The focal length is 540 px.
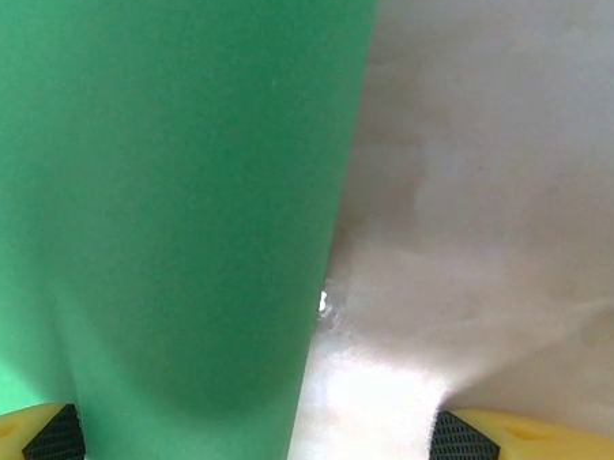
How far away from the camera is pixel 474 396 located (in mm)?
90

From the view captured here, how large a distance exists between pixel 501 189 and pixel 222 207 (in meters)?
0.039

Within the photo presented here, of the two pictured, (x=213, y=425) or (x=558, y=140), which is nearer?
(x=558, y=140)

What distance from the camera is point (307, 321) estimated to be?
87 millimetres

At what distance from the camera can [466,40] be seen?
0.067 metres

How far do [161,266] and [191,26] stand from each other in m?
0.036

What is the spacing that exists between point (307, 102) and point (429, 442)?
63 mm

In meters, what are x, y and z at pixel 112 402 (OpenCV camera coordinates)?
(-0.036, 0.032, 0.097)

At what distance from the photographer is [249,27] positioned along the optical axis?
6.7 cm

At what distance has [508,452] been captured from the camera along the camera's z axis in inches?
2.93

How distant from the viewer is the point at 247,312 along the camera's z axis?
0.084m

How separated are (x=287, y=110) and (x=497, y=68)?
2.7 centimetres

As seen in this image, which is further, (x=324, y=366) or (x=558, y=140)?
(x=324, y=366)

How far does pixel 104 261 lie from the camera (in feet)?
0.278

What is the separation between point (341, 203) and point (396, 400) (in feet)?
0.122

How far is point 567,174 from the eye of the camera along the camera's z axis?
0.073 metres

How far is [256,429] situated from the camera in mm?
95

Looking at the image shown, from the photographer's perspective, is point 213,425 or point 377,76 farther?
point 213,425

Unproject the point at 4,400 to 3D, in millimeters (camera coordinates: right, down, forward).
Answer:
(-62, 35, 104)

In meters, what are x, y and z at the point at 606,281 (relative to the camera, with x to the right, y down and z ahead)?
(0.042, 0.007, 0.078)

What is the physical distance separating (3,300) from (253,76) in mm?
63
